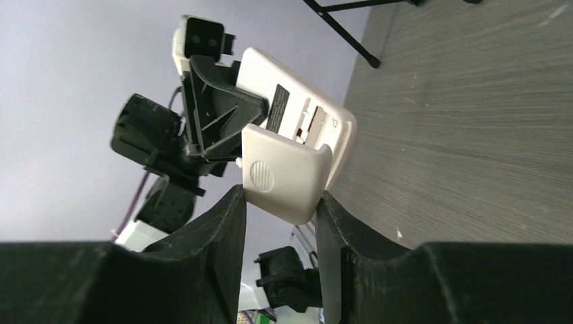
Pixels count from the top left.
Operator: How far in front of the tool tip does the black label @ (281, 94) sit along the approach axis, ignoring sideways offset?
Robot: 76 mm
